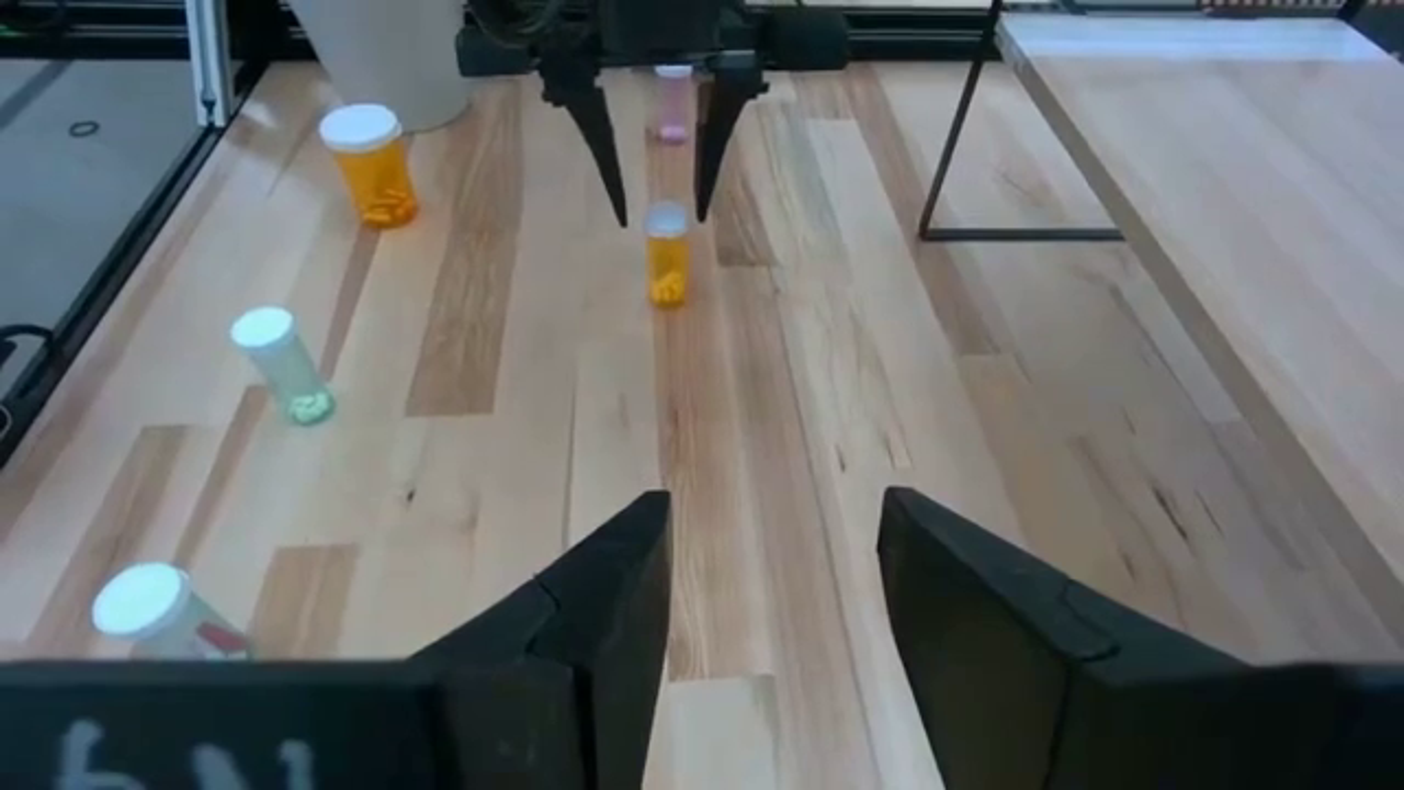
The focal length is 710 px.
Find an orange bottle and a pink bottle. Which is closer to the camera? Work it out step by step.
Orange bottle: pixel (363, 134), depth ≈ 42.8 cm
Pink bottle: pixel (674, 84), depth ≈ 54.5 cm
Depths: 42.8 < 54.5
Closer to the camera: orange bottle
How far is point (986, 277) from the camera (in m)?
0.468
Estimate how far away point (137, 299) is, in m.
0.419
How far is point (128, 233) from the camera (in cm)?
45.8
